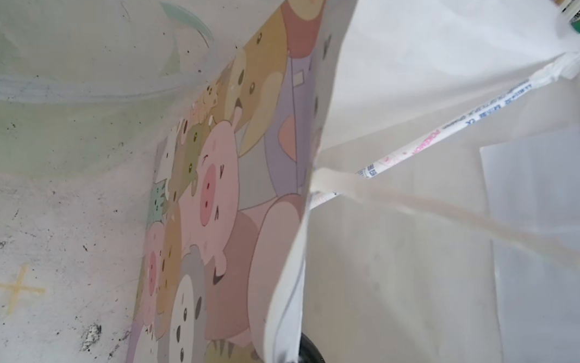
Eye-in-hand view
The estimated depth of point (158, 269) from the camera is 0.22 m.
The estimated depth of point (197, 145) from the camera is 0.19 m.
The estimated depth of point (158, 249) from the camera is 0.23 m.
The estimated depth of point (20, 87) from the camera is 0.26 m.
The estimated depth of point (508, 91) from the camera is 0.15 m.
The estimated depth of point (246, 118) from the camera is 0.13 m.
